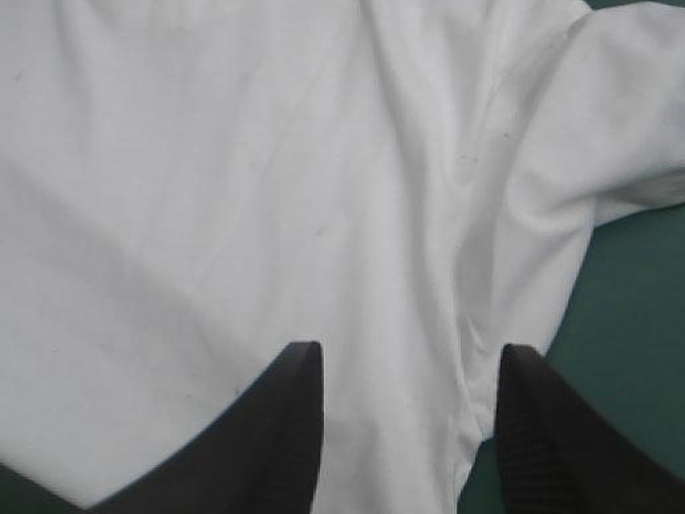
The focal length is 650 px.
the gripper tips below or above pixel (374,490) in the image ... Above.
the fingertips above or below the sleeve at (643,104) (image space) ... Below.
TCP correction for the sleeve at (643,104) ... Right: 10 centimetres, up: 2 centimetres.
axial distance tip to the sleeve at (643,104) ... 17 centimetres.
